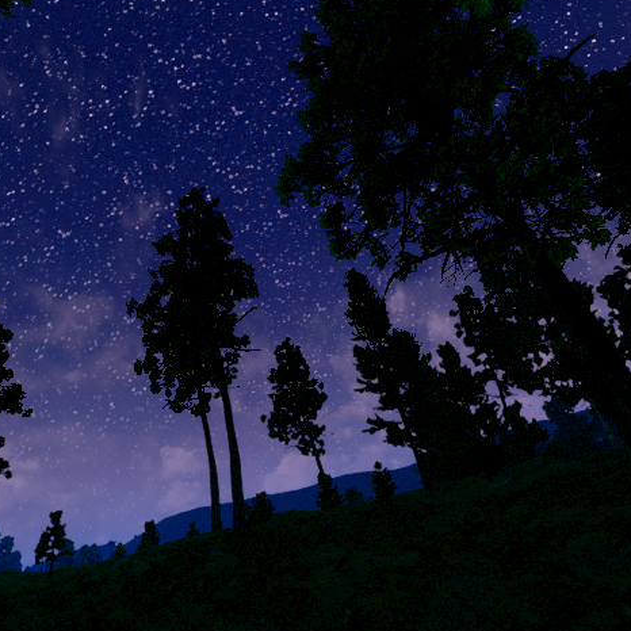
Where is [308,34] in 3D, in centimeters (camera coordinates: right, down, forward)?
(-30, -934, 1441)

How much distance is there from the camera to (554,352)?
62.1 m

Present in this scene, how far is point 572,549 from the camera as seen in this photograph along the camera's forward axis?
17131 millimetres

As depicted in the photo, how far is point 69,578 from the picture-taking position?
29.2 metres

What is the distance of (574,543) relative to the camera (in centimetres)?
1737

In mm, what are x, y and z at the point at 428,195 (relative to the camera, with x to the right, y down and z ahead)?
(3591, -3874, 14260)

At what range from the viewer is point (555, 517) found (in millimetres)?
21927

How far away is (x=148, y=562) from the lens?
90.8 feet

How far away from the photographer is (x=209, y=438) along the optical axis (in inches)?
1675

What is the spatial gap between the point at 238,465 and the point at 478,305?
1859 inches

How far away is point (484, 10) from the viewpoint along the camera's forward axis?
2719mm

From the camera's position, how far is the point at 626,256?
54.6m

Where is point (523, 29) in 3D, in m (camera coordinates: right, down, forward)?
(4.99, -6.95, 10.87)

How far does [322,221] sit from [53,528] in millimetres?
45790

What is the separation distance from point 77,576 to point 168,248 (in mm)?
25868
